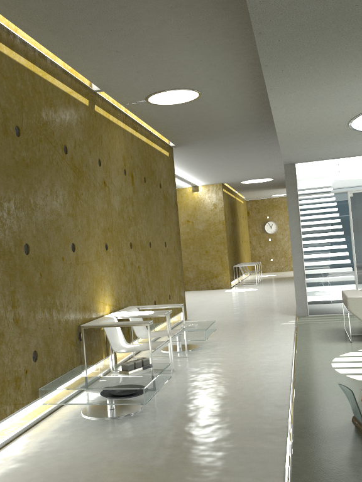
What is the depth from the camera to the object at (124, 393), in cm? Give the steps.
Edges: (111, 392), (141, 390)
True size across the view ≈ 25.5 cm
Size in pixels = √((141 − 111)² + (392 − 390)²) = 30 px
Focal length ≈ 560 px
Distance = focal length × true size / size in pixels = 560 × 25.5 / 30 = 476.0 cm
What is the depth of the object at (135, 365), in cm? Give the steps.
Edges: (118, 371), (150, 363)
True size across the view ≈ 29.2 cm
Size in pixels = √((150 − 118)² + (371 − 363)²) = 33 px
Distance = focal length × true size / size in pixels = 560 × 29.2 / 33 = 495.5 cm
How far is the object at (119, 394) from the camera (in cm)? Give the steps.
Edges: (100, 393), (143, 393)
True size across the view ≈ 35.4 cm
Size in pixels = 143 − 100 = 43 px
Distance = focal length × true size / size in pixels = 560 × 35.4 / 43 = 461.0 cm
